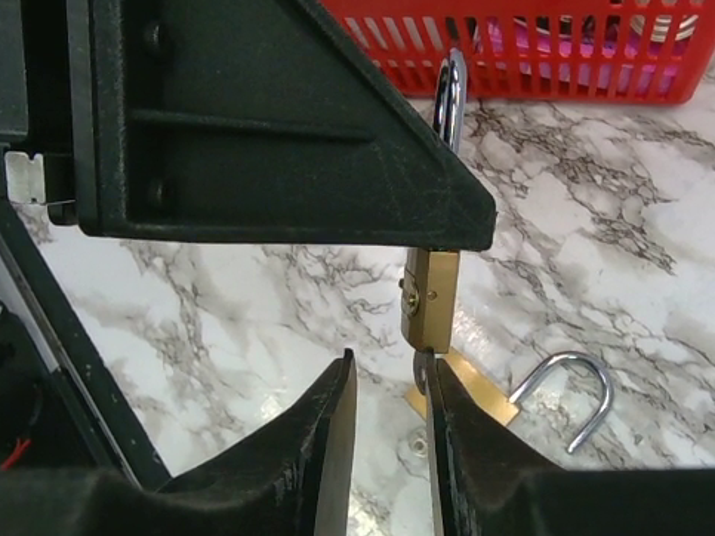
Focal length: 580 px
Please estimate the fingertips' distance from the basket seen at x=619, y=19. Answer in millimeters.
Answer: 318
